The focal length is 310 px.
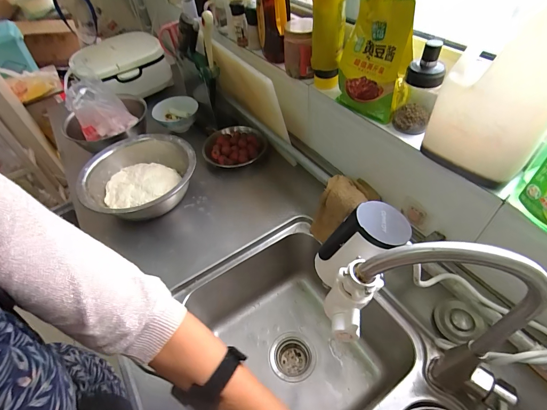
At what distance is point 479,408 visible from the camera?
501mm

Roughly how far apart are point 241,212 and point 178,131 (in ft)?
1.587

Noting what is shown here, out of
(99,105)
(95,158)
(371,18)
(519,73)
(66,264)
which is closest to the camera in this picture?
(66,264)

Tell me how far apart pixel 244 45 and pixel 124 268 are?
1.100 meters

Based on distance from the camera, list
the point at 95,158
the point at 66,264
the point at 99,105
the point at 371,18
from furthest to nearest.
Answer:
the point at 99,105 > the point at 95,158 > the point at 371,18 > the point at 66,264

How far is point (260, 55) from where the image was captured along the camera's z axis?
106.4cm

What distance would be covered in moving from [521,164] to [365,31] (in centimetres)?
45.2

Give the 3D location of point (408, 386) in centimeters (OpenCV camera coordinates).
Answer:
(23.7, 32.2, 54.2)

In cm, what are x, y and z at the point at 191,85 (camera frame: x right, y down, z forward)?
(-36.4, -52.5, 134.9)

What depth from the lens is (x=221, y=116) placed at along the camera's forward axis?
1271 mm

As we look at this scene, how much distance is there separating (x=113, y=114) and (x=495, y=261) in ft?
3.804

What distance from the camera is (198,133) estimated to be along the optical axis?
117.1 cm

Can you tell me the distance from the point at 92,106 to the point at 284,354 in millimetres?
975

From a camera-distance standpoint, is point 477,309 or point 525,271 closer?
point 525,271

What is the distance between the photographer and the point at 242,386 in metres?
0.346

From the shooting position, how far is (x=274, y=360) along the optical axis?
76.9 cm

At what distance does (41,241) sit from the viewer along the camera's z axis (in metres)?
0.246

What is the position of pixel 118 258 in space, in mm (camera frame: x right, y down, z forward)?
(-165, 57, 322)

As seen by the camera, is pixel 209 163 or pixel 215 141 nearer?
pixel 209 163

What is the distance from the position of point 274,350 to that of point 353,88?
66.3 cm

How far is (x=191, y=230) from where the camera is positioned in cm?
81.3

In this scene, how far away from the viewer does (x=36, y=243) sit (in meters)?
0.243

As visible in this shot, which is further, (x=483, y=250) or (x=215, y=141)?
(x=215, y=141)
